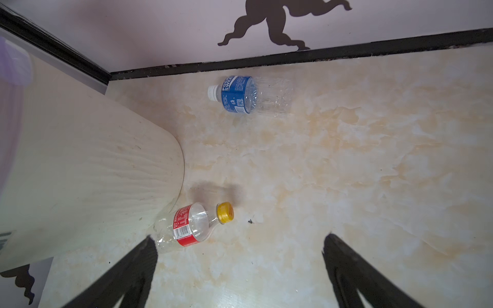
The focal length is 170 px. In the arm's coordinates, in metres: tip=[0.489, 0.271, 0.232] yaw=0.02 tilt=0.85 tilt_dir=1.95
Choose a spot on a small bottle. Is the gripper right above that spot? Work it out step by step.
Small bottle: at (187, 226)
Spot straight below the gripper: (286, 218)
Error right in the image: about -0.148 m
Error up in the image: about -0.009 m
Image right, in the arm's axes = (cos(yaw), sin(yaw)) = (cos(0.02), sin(0.02)) = (1.000, 0.020)
Image up, in the arm's axes = (-sin(yaw), cos(yaw)) = (-0.020, 1.000)
Move = error right * image right + error up * image up = -0.148 * (1.000, 0.020) + (-0.009) * (-0.020, 1.000) = (-0.148, -0.012) m
Goal = tip + move = (0.489, 0.271) + (-0.148, -0.012) = (0.341, 0.259) m
Length of the move = sqrt((-0.148)^2 + (-0.012)^2) = 0.148 m
Lined up (within 0.02 m)? 0.148 >= 0.02, so no
